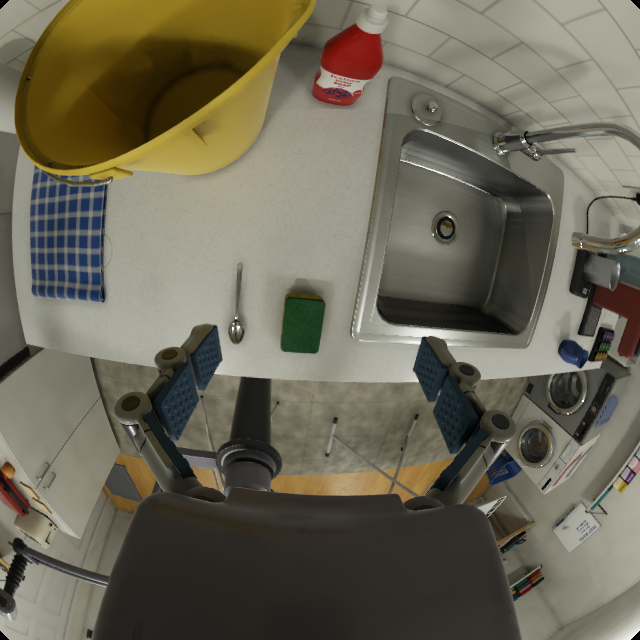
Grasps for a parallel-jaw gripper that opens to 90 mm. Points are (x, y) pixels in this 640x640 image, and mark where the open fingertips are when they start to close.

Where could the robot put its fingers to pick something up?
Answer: [[505, 130], [523, 156]]

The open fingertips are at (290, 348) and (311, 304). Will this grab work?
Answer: No

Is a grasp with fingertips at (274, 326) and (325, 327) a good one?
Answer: Yes

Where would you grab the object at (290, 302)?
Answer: [[276, 319], [325, 323]]

